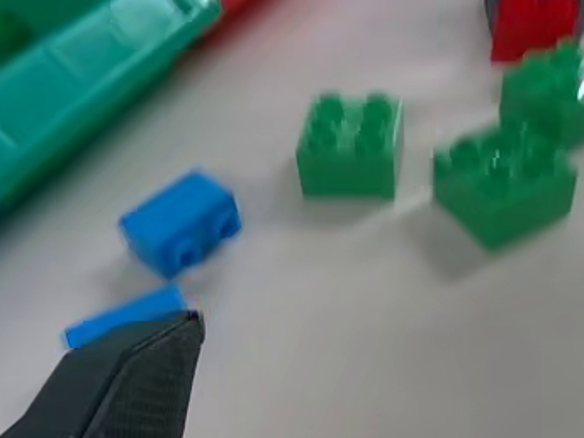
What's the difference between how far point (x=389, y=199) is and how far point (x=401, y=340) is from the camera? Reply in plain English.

Close to 4.6 cm.

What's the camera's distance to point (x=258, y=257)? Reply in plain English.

I'd say 21.4 cm.

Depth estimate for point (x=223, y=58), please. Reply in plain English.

That's 30.5 cm.

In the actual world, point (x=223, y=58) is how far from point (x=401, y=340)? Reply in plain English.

Roughly 17.3 cm in a straight line.

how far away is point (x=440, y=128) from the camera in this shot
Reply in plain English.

It's 24.7 cm away.

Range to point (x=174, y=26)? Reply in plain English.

It's 26.6 cm away.

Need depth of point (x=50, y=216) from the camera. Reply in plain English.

About 24.5 cm from the camera.

